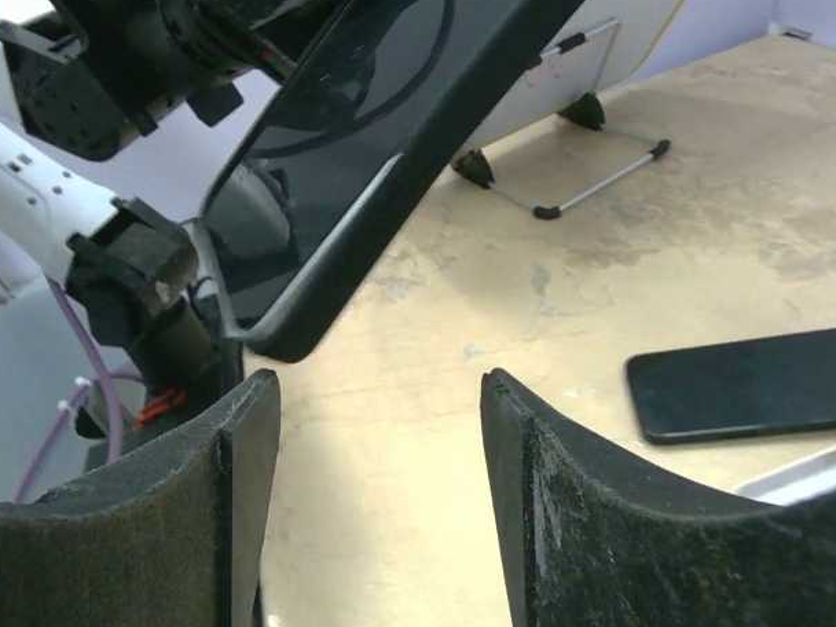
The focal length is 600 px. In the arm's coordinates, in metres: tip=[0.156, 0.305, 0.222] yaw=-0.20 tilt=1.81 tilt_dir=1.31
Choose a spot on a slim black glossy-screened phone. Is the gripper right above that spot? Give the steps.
Slim black glossy-screened phone: pixel (806, 381)
Where the gripper would land: (380, 380)
Offset right in the picture: about 0.200 m
Offset up in the picture: about 0.144 m
Picture right, in the arm's axes = (cos(yaw), sin(yaw)) = (cos(-0.20), sin(-0.20)) = (0.980, -0.199)
Picture up, in the arm's axes = (-sin(yaw), cos(yaw)) = (0.199, 0.980)
Move = offset right * picture right + offset up * picture up = 0.200 * (0.980, -0.199) + 0.144 * (0.199, 0.980) = (0.225, 0.101) m
Goal = tip + move = (0.156, 0.305) + (0.225, 0.101) = (0.381, 0.406) m
Distance to move = sqrt(0.225^2 + 0.101^2) = 0.247 m
Lined up (within 0.02 m)? 0.247 >= 0.02, so no
